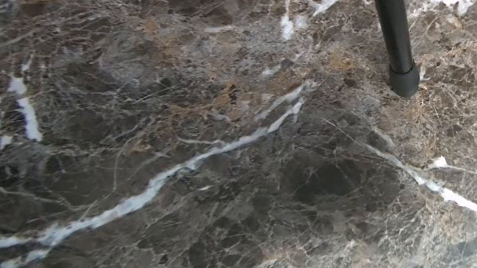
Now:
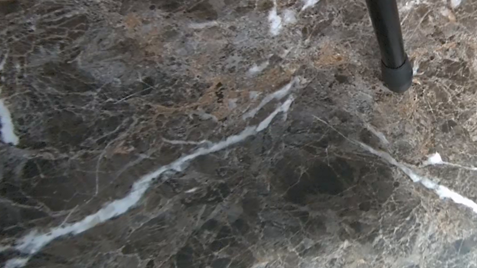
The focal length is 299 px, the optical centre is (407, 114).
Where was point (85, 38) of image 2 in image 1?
[107, 40]
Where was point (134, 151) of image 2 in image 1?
[150, 149]
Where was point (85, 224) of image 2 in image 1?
[103, 219]
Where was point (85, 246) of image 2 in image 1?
[102, 240]
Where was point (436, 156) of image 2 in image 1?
[441, 160]
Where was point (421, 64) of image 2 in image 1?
[428, 70]
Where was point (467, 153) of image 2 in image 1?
[471, 157]
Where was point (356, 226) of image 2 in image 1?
[363, 227]
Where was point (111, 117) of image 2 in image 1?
[130, 117]
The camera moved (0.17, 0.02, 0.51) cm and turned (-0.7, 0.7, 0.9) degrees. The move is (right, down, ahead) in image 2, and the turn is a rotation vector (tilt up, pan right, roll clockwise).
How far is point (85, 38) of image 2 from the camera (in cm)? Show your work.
Match in image 1: (107, 40)
Lens distortion: small, but non-square pixels can throw off triangulation
Depth by eye ≈ 17.3 cm
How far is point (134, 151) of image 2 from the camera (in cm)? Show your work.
Match in image 1: (150, 149)
Lens distortion: small
Without the rotation = (150, 149) rotated by (0.7, -0.7, -0.9) degrees = (145, 150)
Disparity in x = 145 - 134 = 11 px
Pixels from centre = 145 - 407 = -262 px
Depth = (focal length · move right - pixels from centre · move ahead) / disparity = (299 · 0.17 - (-262) · 0.51) / 11 = (50.83 - (-133.62)) / 11 = 184.45 / 11 = 16.8 cm
